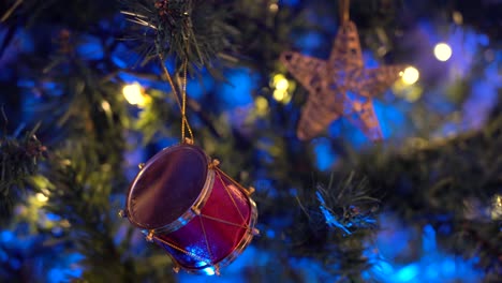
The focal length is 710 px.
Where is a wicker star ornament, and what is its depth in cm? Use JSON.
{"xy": [340, 86], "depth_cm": 54.2}
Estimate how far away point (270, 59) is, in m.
0.57
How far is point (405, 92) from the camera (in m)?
0.67
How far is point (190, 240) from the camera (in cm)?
42.4
